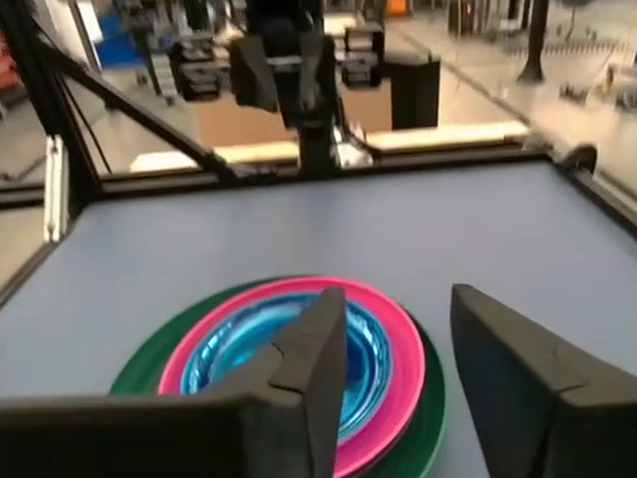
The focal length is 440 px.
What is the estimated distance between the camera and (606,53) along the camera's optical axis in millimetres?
3846

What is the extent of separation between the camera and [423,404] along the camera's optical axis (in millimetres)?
305

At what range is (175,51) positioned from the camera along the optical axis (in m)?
0.36

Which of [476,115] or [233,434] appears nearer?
[233,434]

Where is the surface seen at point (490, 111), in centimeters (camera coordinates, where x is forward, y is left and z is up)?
(320.6, -131.3, 97.4)

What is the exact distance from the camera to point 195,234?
599mm

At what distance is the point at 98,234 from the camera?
62.7 centimetres

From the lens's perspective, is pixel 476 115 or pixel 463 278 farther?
pixel 476 115

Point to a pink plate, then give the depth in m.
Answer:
(396, 350), 0.325 m

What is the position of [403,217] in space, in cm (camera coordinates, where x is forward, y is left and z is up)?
(57.9, -11.5, 2.9)

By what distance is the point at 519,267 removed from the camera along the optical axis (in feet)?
1.52

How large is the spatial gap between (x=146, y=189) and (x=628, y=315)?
66.9 cm

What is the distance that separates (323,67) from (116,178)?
0.52 metres

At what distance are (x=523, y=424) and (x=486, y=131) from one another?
798 millimetres

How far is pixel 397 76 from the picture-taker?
2.23 meters

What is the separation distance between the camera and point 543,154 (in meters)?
0.67

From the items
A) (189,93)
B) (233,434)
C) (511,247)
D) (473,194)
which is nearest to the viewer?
(233,434)

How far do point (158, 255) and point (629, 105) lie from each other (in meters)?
3.73
